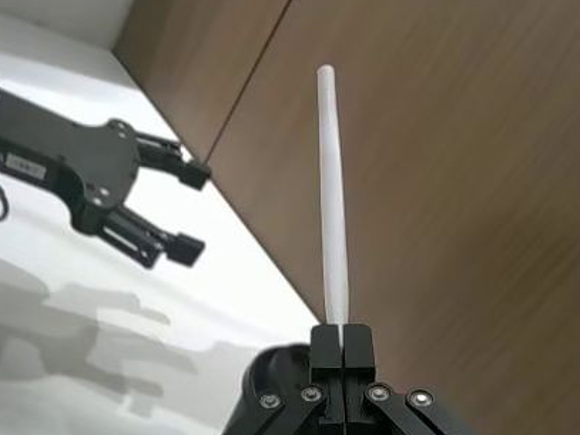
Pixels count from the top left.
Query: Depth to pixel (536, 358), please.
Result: Maybe 16.7 in.
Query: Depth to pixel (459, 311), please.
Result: Maybe 18.7 in.
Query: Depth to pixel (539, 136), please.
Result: Maybe 17.6 in.
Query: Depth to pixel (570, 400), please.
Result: Maybe 15.8 in.
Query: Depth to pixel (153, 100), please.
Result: Maybe 39.9 in.
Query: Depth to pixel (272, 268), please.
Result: Maybe 24.8 in.
